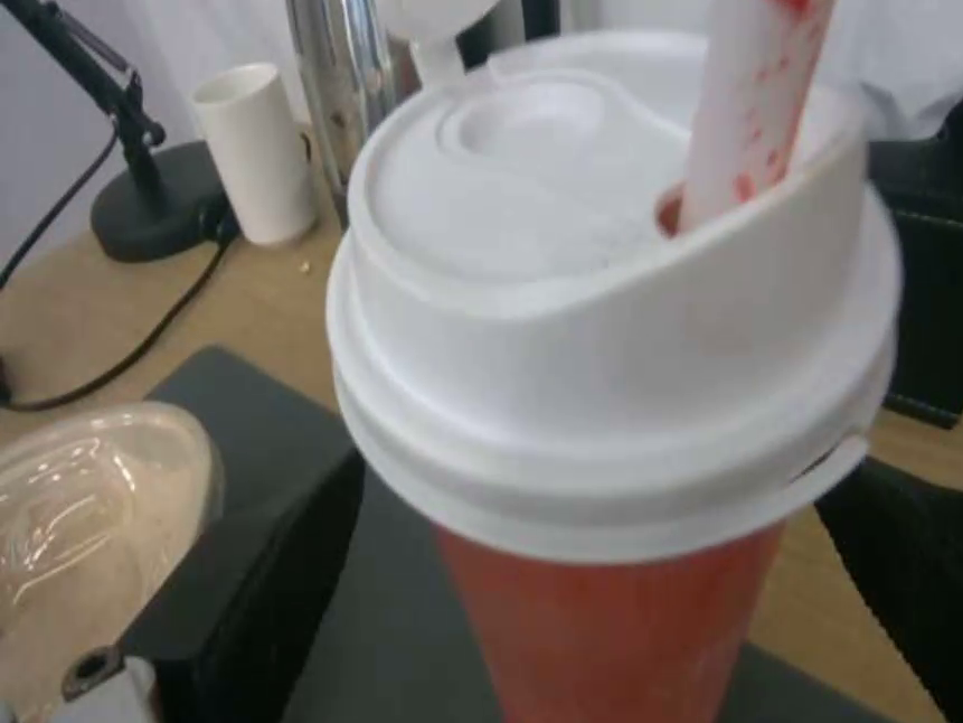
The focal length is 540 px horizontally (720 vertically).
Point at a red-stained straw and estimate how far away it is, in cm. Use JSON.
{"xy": [743, 104], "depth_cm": 5.4}
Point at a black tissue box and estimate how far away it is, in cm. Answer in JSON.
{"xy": [951, 270], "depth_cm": 25.3}
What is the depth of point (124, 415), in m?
0.257
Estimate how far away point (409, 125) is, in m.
0.094
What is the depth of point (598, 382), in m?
0.060
